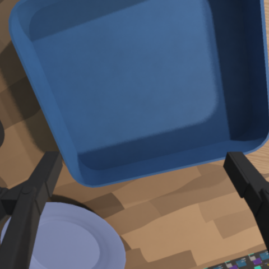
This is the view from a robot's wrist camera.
> Is the plate located at (x=74, y=240) or the tray located at (x=146, y=82) the nearer one?
A: the plate
B: the tray
B: the tray
> Quick one: depth of the point at (x=58, y=201)?
A: 412 millimetres
B: 622 millimetres
C: 273 millimetres
D: 181 millimetres
A: 412 millimetres
> distance camera the point at (x=167, y=174)
A: 387 millimetres
B: 229 millimetres
A: 387 millimetres
> How far back from the lens is the point at (x=185, y=50)?
A: 573 millimetres
B: 310 millimetres
B: 310 millimetres
